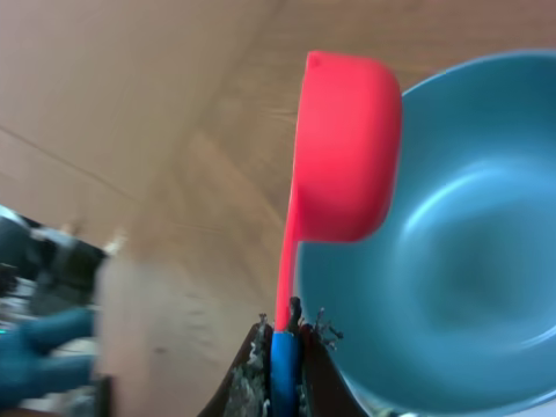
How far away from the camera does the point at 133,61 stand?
808mm

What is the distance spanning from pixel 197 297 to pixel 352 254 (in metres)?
0.319

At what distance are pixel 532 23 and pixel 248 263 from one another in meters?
0.362

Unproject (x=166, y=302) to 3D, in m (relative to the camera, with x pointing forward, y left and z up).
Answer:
(0.565, 0.164, -0.140)

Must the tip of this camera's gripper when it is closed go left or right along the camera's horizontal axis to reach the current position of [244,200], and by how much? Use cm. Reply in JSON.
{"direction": "left", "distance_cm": 5.0}

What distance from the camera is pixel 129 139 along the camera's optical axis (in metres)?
0.874

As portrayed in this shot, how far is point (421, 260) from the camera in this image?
0.226 metres

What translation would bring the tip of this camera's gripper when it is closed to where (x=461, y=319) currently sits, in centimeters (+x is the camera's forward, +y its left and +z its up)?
(9.9, -9.3, -2.4)

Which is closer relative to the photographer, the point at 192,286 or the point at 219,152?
the point at 192,286

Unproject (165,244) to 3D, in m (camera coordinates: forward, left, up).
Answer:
(0.681, 0.200, -0.065)

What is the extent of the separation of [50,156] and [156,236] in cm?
33.6

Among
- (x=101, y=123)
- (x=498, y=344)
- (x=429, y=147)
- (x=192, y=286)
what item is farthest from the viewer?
(x=101, y=123)

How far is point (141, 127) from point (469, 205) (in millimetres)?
801

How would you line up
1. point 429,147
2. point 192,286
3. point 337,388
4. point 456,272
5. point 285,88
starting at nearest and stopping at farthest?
1. point 337,388
2. point 456,272
3. point 429,147
4. point 192,286
5. point 285,88

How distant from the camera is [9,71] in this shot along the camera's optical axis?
76.0 cm

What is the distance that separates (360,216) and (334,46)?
0.522m

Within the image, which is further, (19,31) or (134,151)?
(134,151)

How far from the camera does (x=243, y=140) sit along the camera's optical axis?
0.637m

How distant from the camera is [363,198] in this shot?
96 millimetres

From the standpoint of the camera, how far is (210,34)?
821mm

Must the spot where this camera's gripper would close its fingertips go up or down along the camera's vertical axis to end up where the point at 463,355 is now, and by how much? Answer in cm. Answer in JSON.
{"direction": "down", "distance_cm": 3.9}

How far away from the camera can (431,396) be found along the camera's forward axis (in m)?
0.158

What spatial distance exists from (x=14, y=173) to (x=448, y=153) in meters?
0.913

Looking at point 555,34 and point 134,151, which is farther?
point 134,151

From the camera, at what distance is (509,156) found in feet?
0.680

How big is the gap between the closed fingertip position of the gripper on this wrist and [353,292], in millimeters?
136

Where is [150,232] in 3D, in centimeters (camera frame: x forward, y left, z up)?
(77.8, 25.9, -4.8)
